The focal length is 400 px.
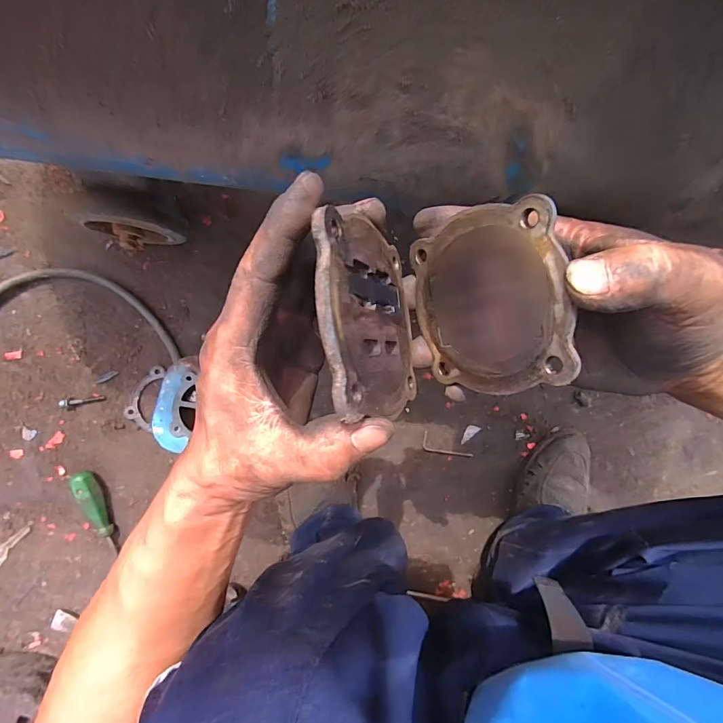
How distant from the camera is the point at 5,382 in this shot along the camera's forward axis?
503 millimetres

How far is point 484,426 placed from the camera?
23.41 inches

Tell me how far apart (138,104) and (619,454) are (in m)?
0.727

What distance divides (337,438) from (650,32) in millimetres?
243

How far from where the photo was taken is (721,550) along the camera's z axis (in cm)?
25.3

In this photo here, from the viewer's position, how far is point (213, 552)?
0.758 ft

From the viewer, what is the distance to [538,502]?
557 millimetres

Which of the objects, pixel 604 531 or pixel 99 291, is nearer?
pixel 604 531

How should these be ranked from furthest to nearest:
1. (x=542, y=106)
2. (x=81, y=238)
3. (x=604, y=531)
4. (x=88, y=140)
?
(x=81, y=238) → (x=604, y=531) → (x=88, y=140) → (x=542, y=106)

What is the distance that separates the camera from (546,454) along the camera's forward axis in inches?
23.10

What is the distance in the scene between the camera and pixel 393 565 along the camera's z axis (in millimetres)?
484

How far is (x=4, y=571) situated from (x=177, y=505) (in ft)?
1.721

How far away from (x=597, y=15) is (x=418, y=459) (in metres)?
0.500

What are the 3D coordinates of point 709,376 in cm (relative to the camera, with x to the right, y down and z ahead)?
(17.3, 0.8, 19.8)

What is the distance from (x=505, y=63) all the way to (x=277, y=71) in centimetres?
11.4

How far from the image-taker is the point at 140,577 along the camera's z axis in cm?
22.2

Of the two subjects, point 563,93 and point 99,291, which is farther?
point 99,291

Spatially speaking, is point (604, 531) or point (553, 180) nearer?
point (553, 180)

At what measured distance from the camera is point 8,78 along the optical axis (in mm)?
201

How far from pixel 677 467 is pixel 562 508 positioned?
0.252 meters

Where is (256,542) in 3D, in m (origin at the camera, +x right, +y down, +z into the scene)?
(-0.146, 0.253, 0.556)

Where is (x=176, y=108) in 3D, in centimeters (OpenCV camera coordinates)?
(-10.1, -13.8, 21.8)

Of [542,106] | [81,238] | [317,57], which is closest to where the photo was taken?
[317,57]
